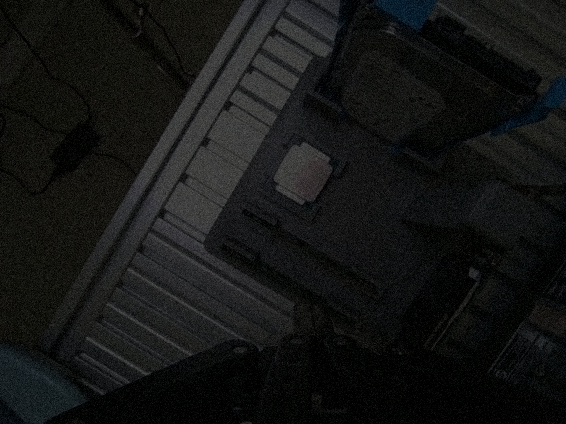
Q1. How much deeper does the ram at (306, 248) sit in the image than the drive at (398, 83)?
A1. 0.107 meters, approximately.

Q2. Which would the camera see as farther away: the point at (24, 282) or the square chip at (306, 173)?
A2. The point at (24, 282) is more distant.

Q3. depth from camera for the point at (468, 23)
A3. It's roughly 0.322 meters from the lens.

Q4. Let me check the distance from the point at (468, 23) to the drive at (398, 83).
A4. About 0.182 meters, straight-line.

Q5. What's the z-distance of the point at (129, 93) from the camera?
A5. I'd say 1.170 meters.

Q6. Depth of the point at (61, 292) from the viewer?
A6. 1.212 meters.

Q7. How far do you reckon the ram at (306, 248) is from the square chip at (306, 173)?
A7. It comes to 0.068 meters.

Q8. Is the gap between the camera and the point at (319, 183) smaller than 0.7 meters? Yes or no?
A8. Yes

